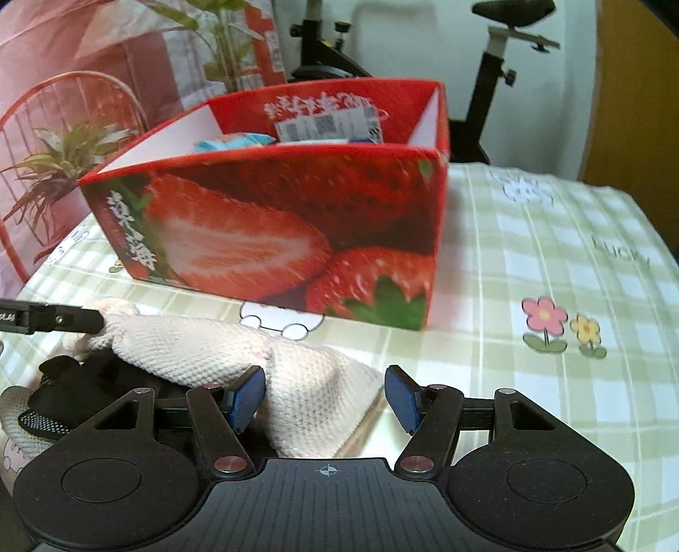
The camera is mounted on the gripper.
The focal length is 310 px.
Q: I want to know how far the cream knitted cloth at pixel (238, 357) is from the camera.
A: 14.0 cm
Q: What distance is there between the cream knitted cloth at pixel (238, 357) and the exercise bike at pixel (497, 72)?
A: 93.1 cm
Q: What is the distance between the camera and the box at pixel (297, 238)?
A: 18.3 cm
Q: depth from camera for point (401, 147)
A: 12.5 cm
Q: ok so point (476, 249) and the exercise bike at pixel (497, 72), which one is further away from the camera in this shot
A: The exercise bike at pixel (497, 72)
Q: camera distance: point (220, 119) less than point (534, 79)?
A: Yes
Q: I'm trying to tell which is farther from the camera, point (214, 96) or point (368, 344).
A: Point (214, 96)
